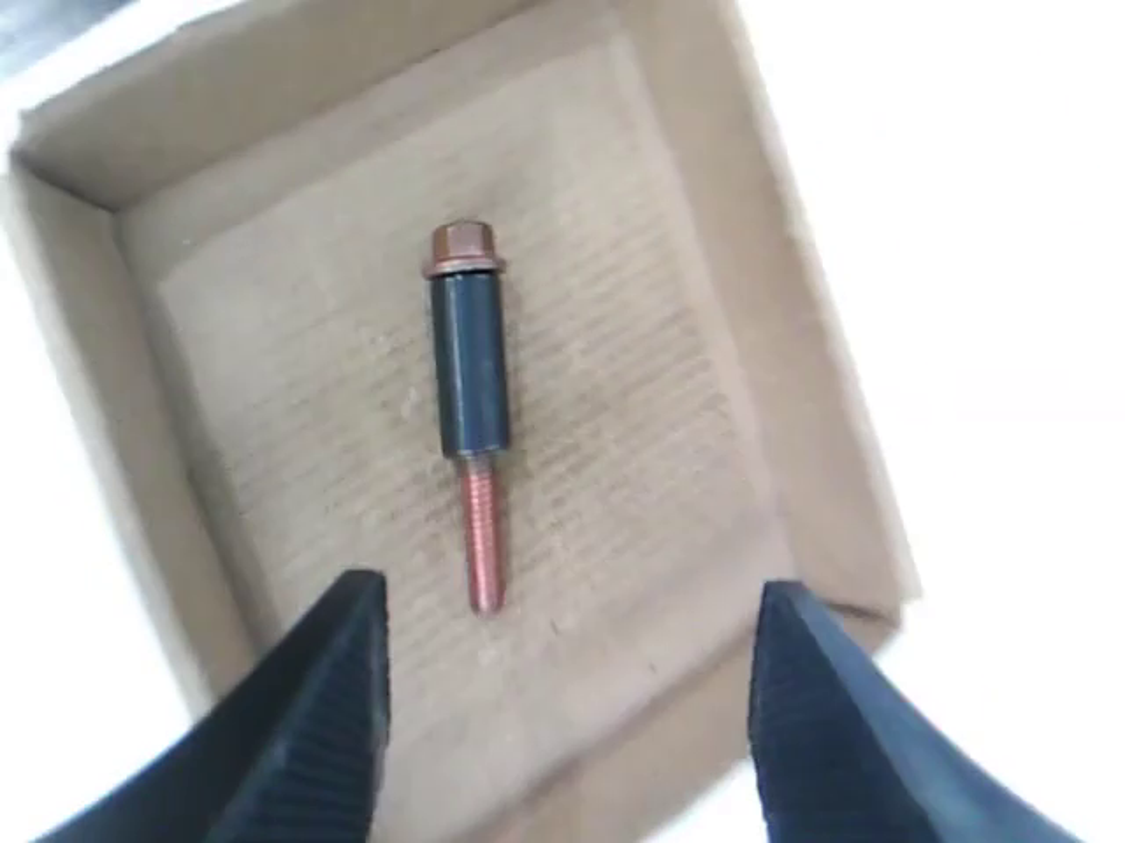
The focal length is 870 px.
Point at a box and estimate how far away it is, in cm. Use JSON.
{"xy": [224, 202], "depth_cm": 20.7}
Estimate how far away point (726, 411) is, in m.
0.239
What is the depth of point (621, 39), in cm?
22.2
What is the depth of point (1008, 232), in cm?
21.3
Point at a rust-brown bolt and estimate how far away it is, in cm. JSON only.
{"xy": [463, 271], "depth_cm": 20.5}
